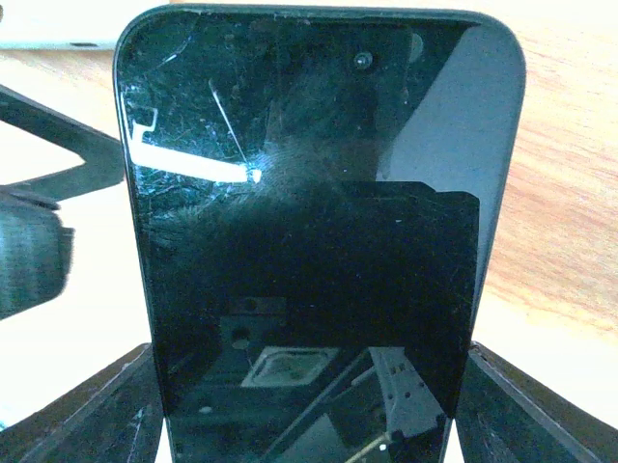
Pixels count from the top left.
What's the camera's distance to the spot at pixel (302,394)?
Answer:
~8.7 centimetres
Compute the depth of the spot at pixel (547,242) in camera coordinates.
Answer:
~16.7 centimetres
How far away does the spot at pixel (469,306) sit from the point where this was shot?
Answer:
~7.8 centimetres
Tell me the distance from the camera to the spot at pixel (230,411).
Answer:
~8.8 centimetres
